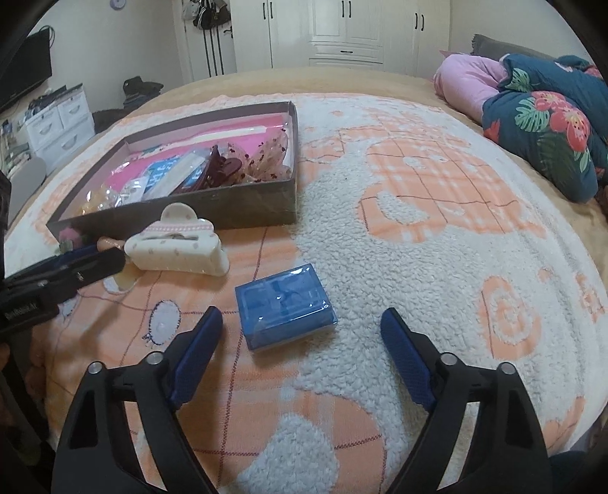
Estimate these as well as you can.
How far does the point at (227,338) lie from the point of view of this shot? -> 4.5 inches
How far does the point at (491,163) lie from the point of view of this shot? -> 9.8 inches
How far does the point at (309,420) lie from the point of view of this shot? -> 3.3 inches
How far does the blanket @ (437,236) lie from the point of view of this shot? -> 6.1 inches
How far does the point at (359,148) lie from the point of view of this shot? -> 9.8 inches
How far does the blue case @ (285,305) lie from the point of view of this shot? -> 4.0 inches
